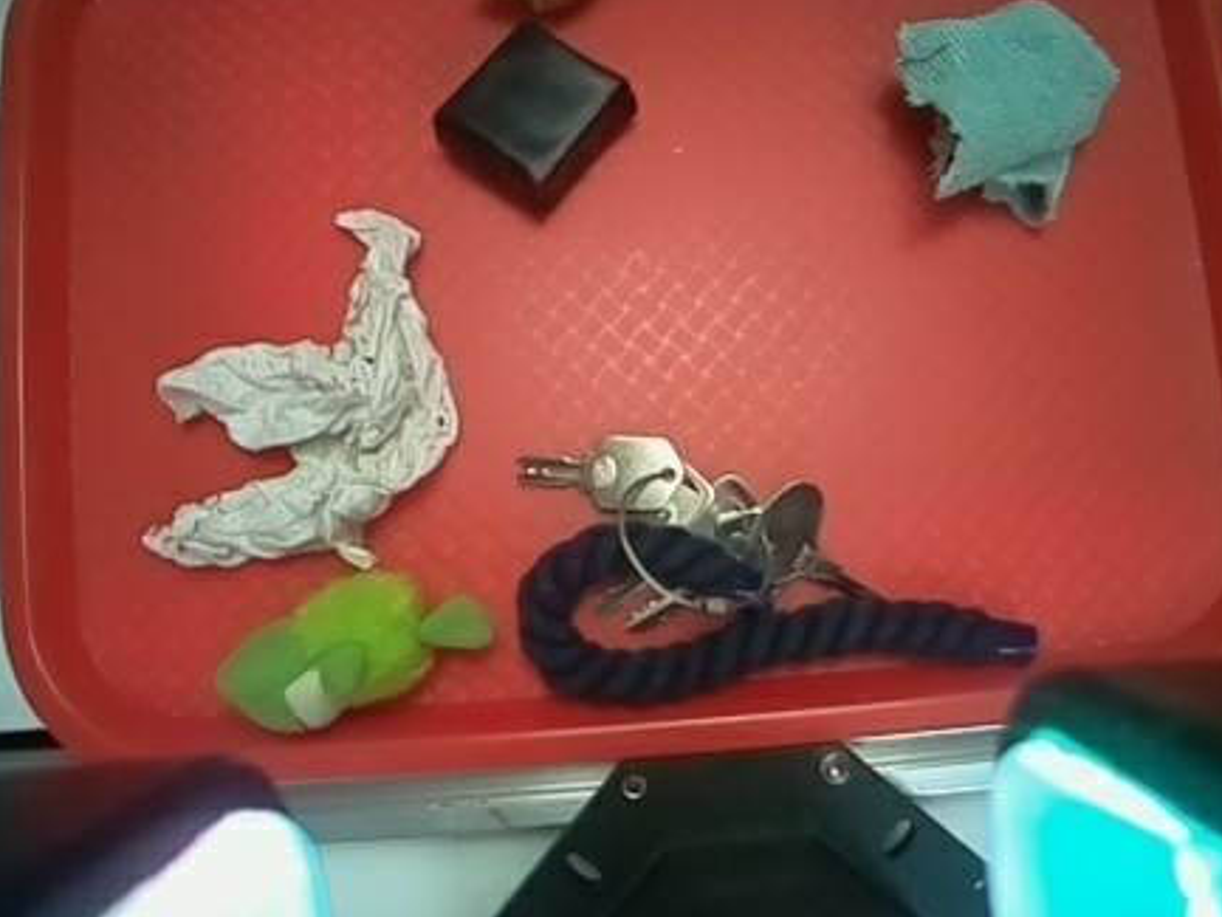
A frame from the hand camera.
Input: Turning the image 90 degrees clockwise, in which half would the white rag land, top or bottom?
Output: top
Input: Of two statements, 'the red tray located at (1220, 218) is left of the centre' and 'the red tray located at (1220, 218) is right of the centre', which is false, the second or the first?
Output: the first
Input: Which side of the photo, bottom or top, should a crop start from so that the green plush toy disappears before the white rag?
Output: bottom
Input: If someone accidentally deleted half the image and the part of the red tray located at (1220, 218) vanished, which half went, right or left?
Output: right
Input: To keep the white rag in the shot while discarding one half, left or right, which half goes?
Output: right
